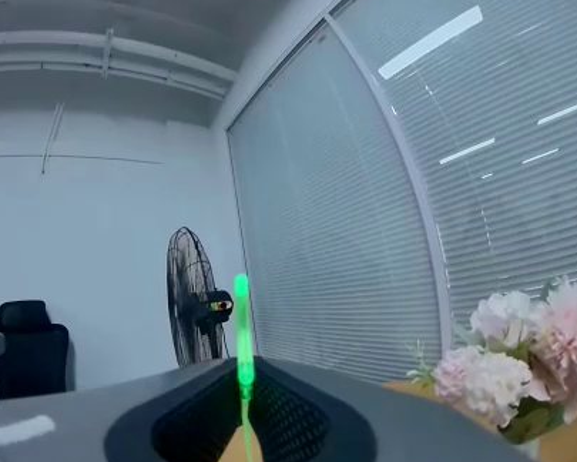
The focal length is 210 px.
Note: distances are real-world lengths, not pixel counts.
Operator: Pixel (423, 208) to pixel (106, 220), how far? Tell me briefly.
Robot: Approximately 175.2 cm.
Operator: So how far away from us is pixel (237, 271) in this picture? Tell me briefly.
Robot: 154.7 cm.
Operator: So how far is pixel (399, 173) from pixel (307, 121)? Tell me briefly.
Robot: About 58.4 cm apart.
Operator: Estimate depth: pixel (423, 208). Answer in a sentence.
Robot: The depth is 72.7 cm.
